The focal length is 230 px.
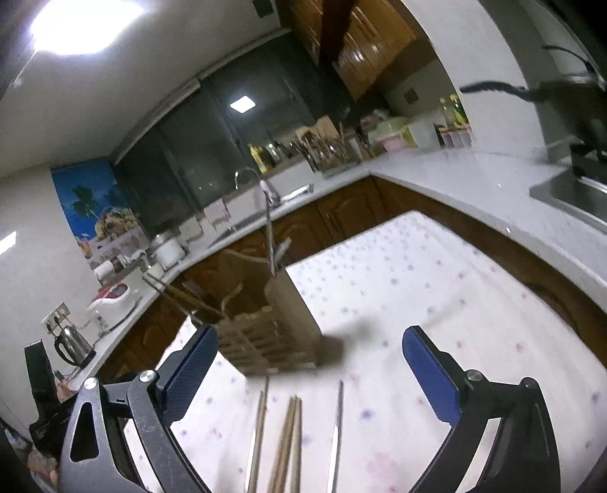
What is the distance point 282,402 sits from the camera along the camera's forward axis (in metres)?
0.266

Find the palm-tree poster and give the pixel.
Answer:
[97,212]

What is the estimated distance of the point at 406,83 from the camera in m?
1.115

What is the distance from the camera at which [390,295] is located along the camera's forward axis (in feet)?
1.148

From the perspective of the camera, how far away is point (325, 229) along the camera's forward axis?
1.338 meters

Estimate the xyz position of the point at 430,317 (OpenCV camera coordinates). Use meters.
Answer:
(0.158, 0.075, 0.269)

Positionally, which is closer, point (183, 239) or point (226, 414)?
point (226, 414)

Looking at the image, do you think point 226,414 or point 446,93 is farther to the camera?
point 446,93

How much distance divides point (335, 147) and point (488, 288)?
144.8 centimetres

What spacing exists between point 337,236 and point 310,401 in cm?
115.7

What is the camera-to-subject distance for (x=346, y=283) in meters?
0.444

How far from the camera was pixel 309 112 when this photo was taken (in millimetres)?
1652

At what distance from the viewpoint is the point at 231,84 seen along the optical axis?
155.1 cm

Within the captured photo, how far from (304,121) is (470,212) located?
68.02 inches

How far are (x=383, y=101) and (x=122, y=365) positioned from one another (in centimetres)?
251.8

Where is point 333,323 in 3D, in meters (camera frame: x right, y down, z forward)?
(0.040, 0.101, 0.365)

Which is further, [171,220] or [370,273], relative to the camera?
[171,220]

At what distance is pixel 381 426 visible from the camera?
7.17 inches
